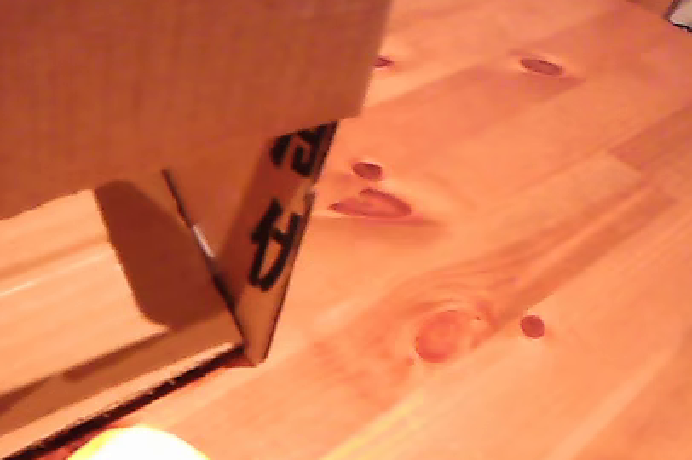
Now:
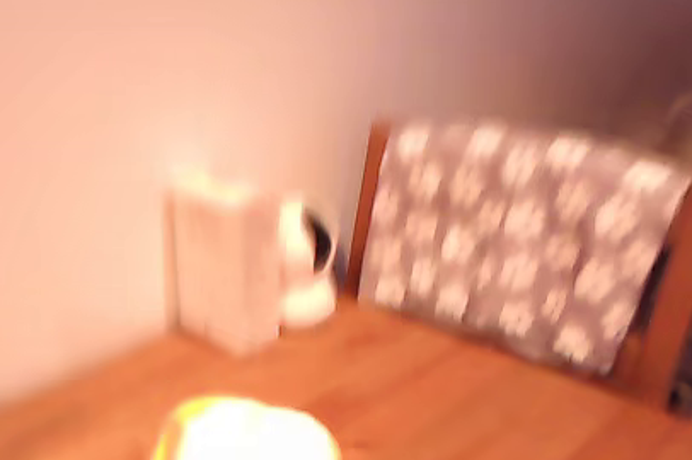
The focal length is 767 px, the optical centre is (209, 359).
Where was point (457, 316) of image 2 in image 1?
out of view
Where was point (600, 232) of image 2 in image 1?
out of view
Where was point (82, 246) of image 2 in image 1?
out of view
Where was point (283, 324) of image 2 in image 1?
out of view
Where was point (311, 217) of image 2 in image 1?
out of view
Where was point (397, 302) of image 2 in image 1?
out of view
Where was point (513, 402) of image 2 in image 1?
out of view
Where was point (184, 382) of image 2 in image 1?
out of view
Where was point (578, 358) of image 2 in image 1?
out of view
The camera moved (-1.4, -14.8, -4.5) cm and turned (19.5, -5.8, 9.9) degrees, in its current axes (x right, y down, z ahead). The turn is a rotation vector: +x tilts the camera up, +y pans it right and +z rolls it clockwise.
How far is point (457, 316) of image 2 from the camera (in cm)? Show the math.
Same point in image 1: out of view, so can't triangulate
Depth by eye: about 74.9 cm
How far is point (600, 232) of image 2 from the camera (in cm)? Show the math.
Same point in image 1: out of view, so can't triangulate
Depth by eye: about 64.5 cm
